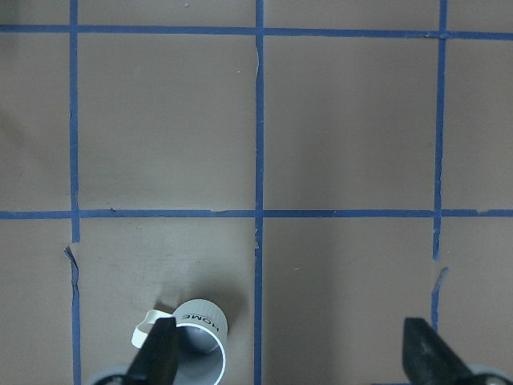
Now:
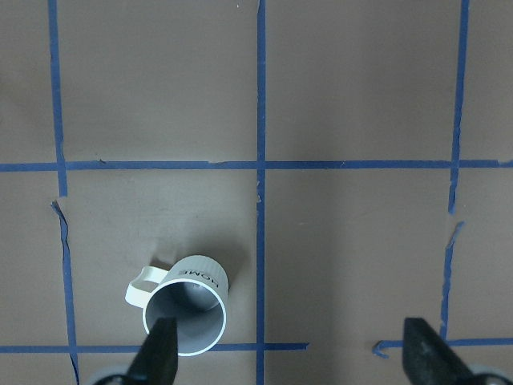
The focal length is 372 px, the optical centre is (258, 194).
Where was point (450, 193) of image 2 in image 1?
[434, 240]
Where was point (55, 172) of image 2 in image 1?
[69, 220]
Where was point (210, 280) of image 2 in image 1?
[211, 324]
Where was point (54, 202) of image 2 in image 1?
[67, 248]
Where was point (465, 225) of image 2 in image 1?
[450, 270]
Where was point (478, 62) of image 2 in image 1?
[454, 122]
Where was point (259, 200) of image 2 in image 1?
[257, 247]
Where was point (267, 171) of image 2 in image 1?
[264, 219]
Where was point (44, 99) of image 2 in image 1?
[63, 154]
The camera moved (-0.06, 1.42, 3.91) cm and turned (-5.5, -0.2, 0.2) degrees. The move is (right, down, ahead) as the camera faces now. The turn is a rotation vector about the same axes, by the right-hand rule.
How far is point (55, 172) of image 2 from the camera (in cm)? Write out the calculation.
Match in image 1: (69, 220)
Lens distortion: small
Without the rotation = (69, 220) rotated by (5.5, 0.2, -0.2) degrees = (71, 185)
Parallax in x = 71 - 55 = 16 px
Pixels from centre = 71 - 258 = -187 px
Depth = (focal length · move right - pixels from centre · move ahead) / parallax = (372 · (-0.06) - (-187) · 3.91) / 16 = (-22.32 - (-731.17)) / 16 = 708.85 / 16 = 44.3 cm
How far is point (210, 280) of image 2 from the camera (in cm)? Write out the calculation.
Match in image 1: (211, 324)
Lens distortion: small
Without the rotation = (211, 324) rotated by (5.5, 0.2, -0.2) degrees = (214, 285)
Parallax in y = 285 - 280 = 5 px, too small to triangulate
Depth ≈ 38.8 cm
